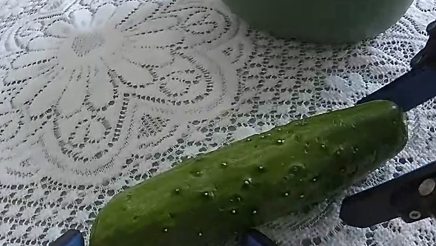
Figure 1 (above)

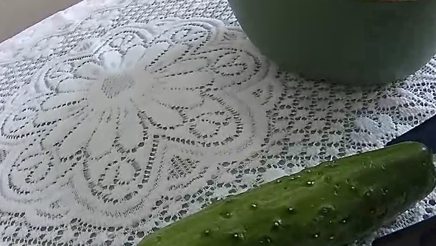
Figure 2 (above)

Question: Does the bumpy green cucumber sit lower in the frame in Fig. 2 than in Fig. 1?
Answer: yes

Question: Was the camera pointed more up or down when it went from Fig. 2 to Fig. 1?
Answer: down

